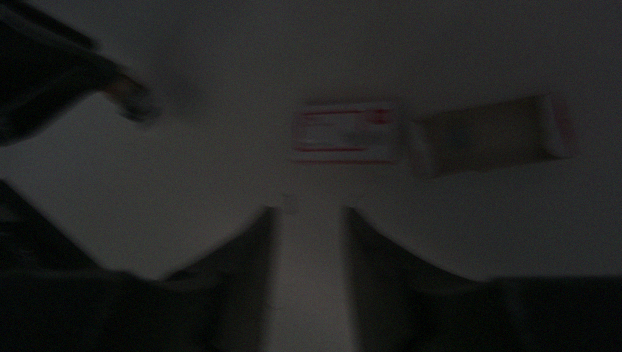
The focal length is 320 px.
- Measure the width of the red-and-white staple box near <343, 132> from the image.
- Approximately 1.5in.
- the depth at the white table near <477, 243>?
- Approximately 7.4in.
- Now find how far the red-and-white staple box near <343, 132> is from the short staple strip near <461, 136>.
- Approximately 2.8in.
